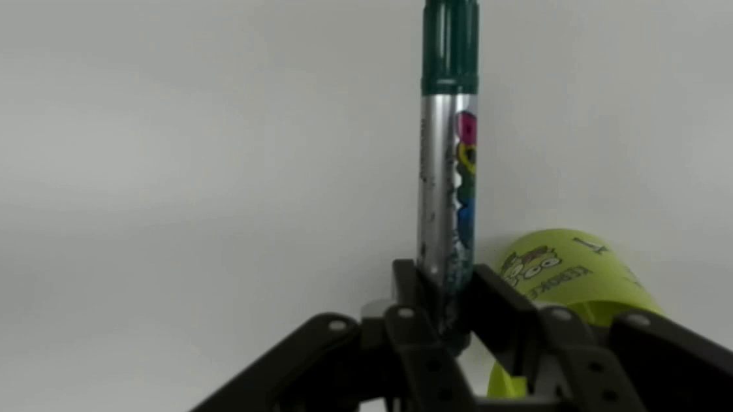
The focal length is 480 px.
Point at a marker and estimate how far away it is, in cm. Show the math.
Location: (444, 123)
Edges: (420, 166), (475, 168)
Span in the image = √((475 − 420)² + (168 − 166)²) = 55 px
Actual span ≈ 1.7 cm
Depth = focal length × actual span ÷ span in the image = 480 × 1.7 ÷ 55 = 14.8 cm
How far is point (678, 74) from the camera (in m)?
0.266
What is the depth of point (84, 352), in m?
0.434
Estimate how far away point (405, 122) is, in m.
0.304
